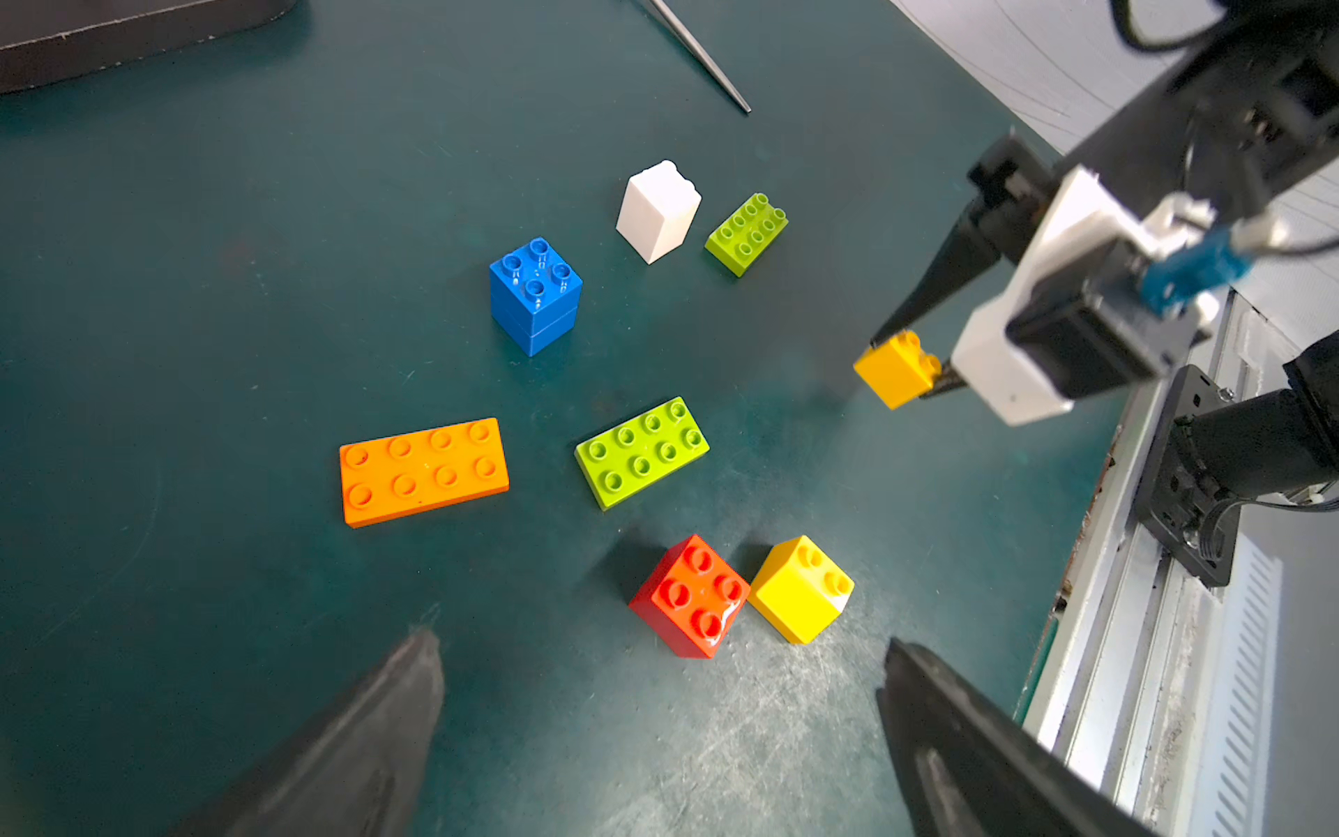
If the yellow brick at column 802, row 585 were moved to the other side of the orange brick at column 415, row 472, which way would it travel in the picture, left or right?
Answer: left
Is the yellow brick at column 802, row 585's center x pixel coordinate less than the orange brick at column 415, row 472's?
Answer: no
